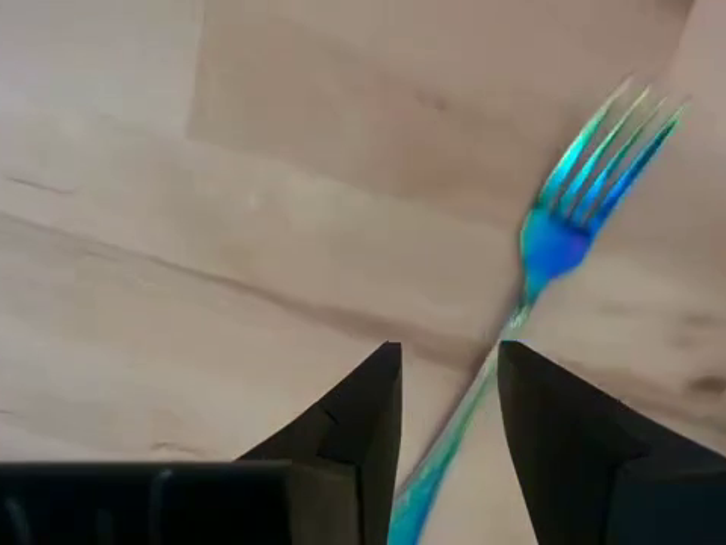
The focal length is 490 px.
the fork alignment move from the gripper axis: 4.8 centimetres right / 2.3 centimetres up.
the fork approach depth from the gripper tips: 6.8 centimetres.
